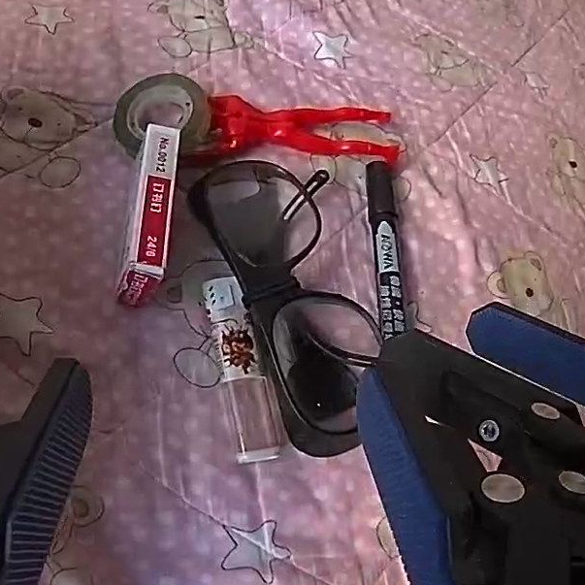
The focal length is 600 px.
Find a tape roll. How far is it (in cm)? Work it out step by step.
Pixel: (166, 96)
Endpoints: (112, 117), (210, 111)
Apparent span = sqrt((210 - 112)^2 + (117 - 111)^2) = 98 px
Real span: about 5.0 cm
Depth = focal length * real span / apparent span = 600 * 5.0 / 98 = 30.6 cm
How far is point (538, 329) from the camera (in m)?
0.17
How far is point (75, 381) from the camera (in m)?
0.11
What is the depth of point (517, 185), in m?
0.35
